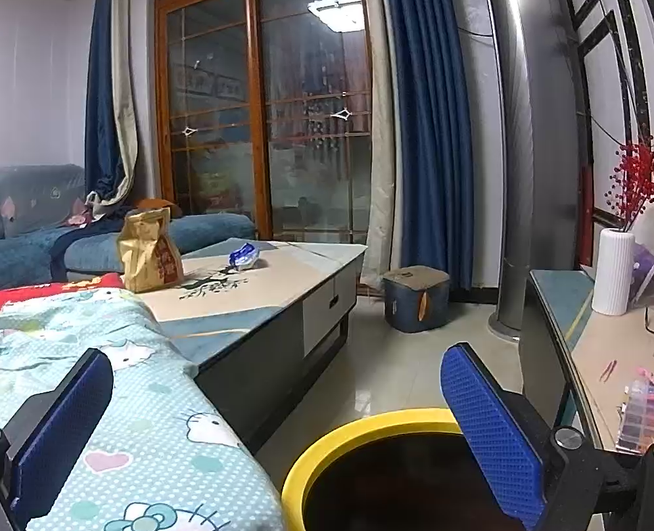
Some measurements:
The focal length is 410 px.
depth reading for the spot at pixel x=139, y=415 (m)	0.31
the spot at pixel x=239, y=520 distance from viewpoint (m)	0.22
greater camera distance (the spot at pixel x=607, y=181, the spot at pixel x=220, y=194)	spot at pixel x=220, y=194
